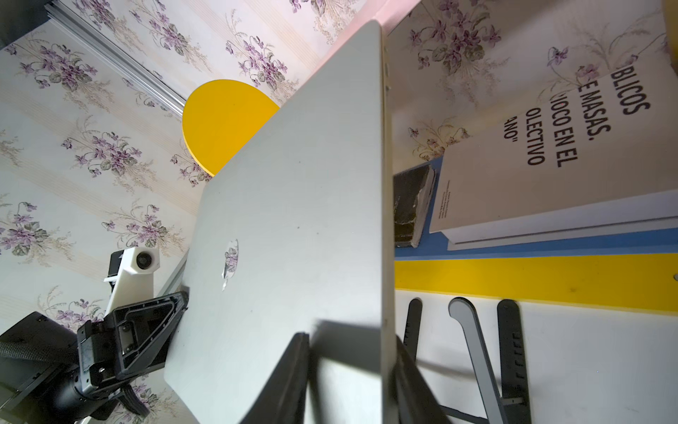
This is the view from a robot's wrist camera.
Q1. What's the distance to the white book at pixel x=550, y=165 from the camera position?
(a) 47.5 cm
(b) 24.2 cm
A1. (b)

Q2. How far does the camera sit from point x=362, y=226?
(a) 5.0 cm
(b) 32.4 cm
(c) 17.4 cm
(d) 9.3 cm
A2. (d)

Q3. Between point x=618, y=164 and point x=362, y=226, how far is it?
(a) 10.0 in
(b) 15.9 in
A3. (a)

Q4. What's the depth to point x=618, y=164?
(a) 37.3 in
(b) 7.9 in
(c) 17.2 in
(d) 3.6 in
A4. (b)

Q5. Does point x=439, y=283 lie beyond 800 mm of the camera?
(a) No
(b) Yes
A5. (a)

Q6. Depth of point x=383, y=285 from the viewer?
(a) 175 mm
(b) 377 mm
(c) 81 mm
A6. (c)

